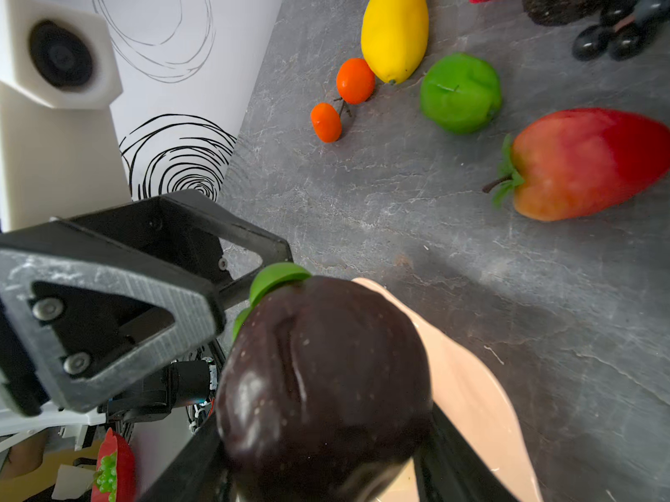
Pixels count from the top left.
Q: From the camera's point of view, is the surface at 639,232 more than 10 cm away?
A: Yes.
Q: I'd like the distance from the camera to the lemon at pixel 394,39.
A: Around 25.2 cm.
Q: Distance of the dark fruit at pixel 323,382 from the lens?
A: Around 6.0 cm.
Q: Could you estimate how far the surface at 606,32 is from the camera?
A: Around 17.8 cm.
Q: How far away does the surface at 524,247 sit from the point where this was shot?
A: Around 20.1 cm.
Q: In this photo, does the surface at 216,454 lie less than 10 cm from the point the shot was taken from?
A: Yes.
